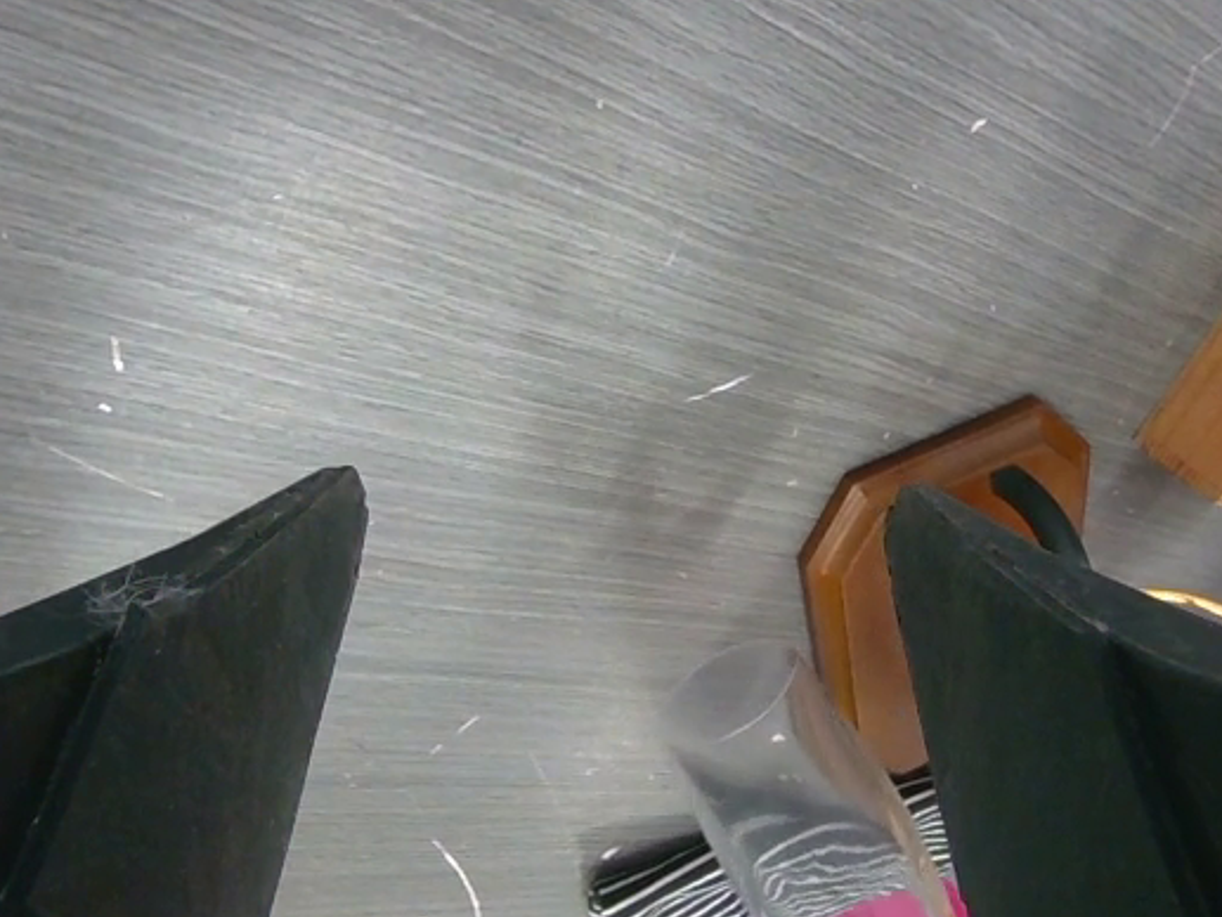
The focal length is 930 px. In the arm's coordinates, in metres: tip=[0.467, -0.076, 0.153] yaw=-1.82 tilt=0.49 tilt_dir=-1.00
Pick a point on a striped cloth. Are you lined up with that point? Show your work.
Striped cloth: at (660, 899)
Spot straight below the gripper: (461, 208)
Offset right in the picture ≈ 0.068 m
Offset up in the picture ≈ -0.368 m
Picture right, in the arm's axes = (cos(yaw), sin(yaw)) = (cos(-1.82), sin(-1.82)) = (-0.247, -0.969)
Picture up, in the arm's axes = (-sin(yaw), cos(yaw)) = (0.969, -0.247)
Move = offset right * picture right + offset up * picture up = 0.068 * (-0.247, -0.969) + (-0.368) * (0.969, -0.247) = (-0.373, 0.025) m
Target = tip + move = (0.467, -0.076) + (-0.373, 0.025) = (0.094, -0.051) m
Length of the move = sqrt((-0.373)^2 + 0.025^2) = 0.374 m
Lined up (within 0.02 m)? 0.374 >= 0.02, so no
